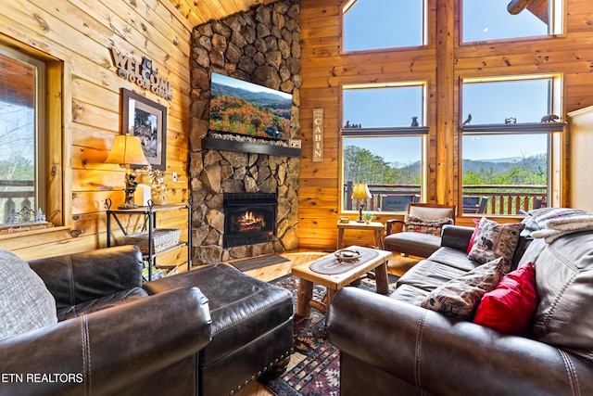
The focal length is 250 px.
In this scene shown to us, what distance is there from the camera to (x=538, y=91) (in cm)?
380

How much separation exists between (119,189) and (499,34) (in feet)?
18.1

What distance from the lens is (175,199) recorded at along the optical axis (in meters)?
3.03

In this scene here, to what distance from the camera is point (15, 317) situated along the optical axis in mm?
843

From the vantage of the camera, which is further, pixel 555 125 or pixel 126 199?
pixel 555 125

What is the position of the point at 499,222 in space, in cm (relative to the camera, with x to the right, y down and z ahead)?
(311, 37, 385)

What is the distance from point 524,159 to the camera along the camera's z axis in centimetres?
384

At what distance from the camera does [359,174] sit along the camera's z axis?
429 cm

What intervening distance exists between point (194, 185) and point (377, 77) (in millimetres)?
3303

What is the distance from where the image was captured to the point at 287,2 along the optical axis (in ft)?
13.4

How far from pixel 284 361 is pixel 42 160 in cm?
205

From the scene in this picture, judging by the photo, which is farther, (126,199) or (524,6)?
(524,6)

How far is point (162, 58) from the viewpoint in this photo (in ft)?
9.00

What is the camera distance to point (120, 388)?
79 centimetres

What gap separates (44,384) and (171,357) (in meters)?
0.32

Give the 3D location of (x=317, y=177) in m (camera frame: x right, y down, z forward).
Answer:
(0.35, -0.35, 4.27)

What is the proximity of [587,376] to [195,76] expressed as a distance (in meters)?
3.90

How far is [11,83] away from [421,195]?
4600 mm

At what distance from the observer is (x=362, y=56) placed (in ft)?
13.5

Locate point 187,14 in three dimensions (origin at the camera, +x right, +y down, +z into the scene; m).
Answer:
(-1.32, -2.23, 3.06)

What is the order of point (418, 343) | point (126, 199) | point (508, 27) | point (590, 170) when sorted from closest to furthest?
point (418, 343) < point (126, 199) < point (590, 170) < point (508, 27)

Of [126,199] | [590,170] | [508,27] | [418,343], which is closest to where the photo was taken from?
[418,343]

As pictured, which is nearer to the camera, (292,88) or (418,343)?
(418,343)
